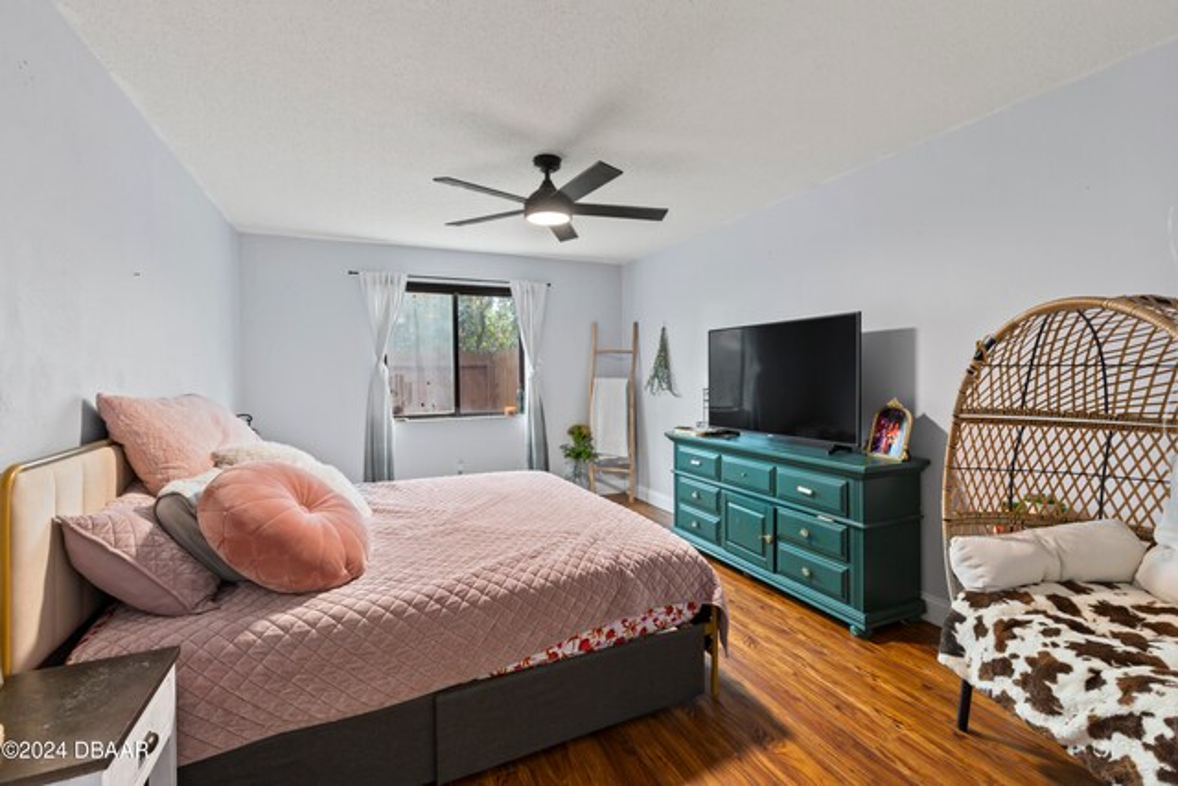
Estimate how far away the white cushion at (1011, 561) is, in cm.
185.8
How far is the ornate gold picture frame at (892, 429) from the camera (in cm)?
281.6
